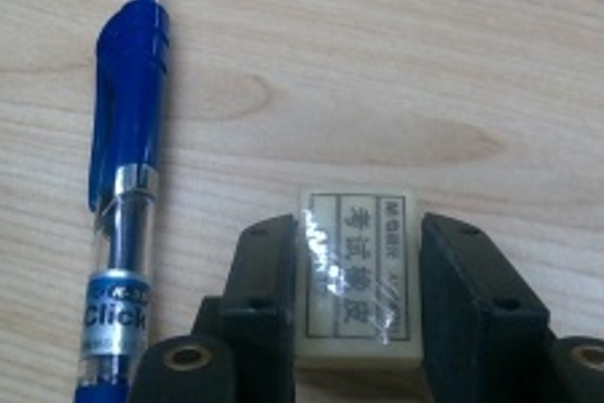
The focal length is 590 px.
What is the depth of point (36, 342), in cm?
11.3
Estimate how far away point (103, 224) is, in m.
0.114
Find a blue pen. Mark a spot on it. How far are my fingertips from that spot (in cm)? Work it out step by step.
Where the fingertips would meet: pixel (345, 275), depth ≈ 11.2 cm
Blue pen: pixel (132, 38), depth ≈ 12.8 cm
Ahead = object depth - fingertip depth = 12.8 - 11.2 = 1.6 cm
Right of the fingertips ≈ -4.6 cm
Down from the fingertips ≈ -5.1 cm
Total distance = √(ahead² + right² + down²) = √(1.6² + (-4.6)² + (-5.1)²) = 7.1 cm
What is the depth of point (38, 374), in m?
0.111
